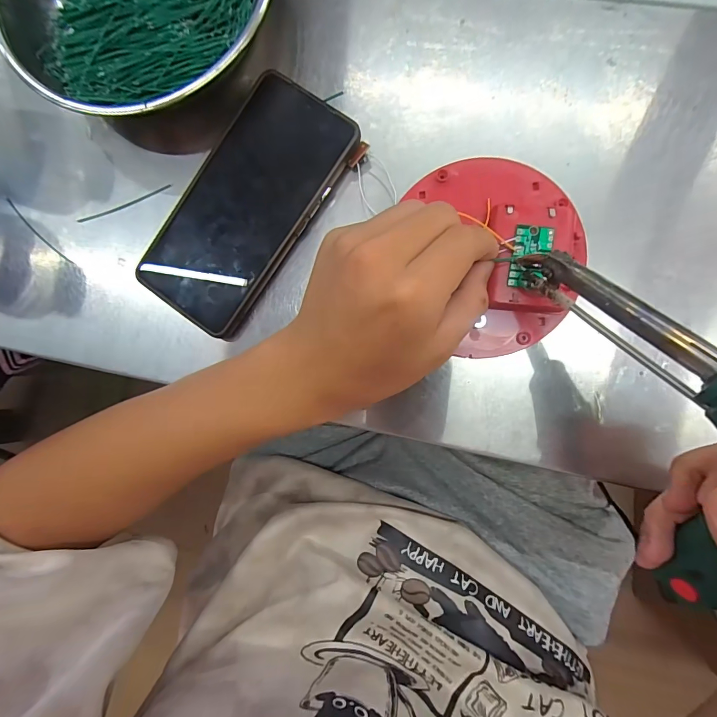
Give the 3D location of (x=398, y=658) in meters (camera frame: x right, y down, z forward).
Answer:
(0.030, 0.223, 0.280)

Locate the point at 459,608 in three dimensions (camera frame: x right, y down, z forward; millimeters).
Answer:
(79, 194, 293)

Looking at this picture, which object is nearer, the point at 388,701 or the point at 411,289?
the point at 411,289

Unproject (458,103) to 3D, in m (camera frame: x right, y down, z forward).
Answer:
(0.065, -0.166, 0.245)

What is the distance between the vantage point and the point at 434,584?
0.985 feet

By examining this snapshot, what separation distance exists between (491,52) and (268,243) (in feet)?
0.628

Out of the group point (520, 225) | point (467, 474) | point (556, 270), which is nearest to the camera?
point (556, 270)

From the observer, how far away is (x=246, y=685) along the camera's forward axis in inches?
9.19

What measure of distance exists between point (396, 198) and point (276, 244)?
83 millimetres

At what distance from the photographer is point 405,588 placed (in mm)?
300

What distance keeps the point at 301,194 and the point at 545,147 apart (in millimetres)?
159

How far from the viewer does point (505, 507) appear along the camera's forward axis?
345mm

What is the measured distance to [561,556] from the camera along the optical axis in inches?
12.87

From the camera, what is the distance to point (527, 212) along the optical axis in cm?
21.8

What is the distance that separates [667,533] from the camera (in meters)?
0.193

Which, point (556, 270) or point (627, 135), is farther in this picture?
point (627, 135)

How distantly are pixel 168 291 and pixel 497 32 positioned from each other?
27.4 centimetres

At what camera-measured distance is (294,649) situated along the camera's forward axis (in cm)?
28.1

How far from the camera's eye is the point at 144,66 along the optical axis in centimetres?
24.0

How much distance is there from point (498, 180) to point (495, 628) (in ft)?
1.069

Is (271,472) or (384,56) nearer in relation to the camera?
(384,56)

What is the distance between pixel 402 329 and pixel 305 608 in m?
0.240

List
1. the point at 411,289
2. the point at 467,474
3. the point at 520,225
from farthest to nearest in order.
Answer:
1. the point at 467,474
2. the point at 520,225
3. the point at 411,289
